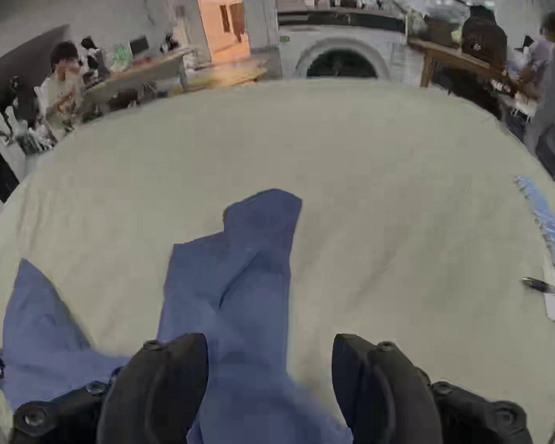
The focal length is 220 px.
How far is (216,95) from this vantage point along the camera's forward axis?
2.078ft

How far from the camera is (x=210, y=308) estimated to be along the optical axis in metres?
0.168

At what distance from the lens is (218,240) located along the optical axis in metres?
0.225

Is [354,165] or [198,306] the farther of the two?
[354,165]

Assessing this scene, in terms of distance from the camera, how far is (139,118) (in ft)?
2.029

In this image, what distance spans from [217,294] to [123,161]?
40.7 cm

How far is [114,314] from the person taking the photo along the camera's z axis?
0.598 ft

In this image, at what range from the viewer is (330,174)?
292mm

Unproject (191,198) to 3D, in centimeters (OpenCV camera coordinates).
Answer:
(-11.4, -3.3, 28.6)

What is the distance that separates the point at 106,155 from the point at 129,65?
81.9 cm

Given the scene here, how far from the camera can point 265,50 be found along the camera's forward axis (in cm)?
446.8

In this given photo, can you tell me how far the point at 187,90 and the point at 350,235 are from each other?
4.073ft

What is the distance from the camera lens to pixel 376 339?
15.5 cm

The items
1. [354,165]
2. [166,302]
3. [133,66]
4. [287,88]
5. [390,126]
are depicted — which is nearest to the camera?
[166,302]

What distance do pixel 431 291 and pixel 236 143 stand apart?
1.169ft

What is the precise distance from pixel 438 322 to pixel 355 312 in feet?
0.268

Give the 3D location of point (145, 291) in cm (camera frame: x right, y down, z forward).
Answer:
(-13.6, 7.1, 19.9)

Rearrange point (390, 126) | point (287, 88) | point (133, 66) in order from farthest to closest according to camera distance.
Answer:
1. point (133, 66)
2. point (287, 88)
3. point (390, 126)

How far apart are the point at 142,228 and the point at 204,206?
9.0cm

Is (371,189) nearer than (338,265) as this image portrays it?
No

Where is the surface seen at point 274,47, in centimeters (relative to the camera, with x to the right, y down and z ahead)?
(-2.1, -420.8, 437.5)

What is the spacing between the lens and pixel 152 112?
63.2 cm

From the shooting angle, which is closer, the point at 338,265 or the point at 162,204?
the point at 338,265
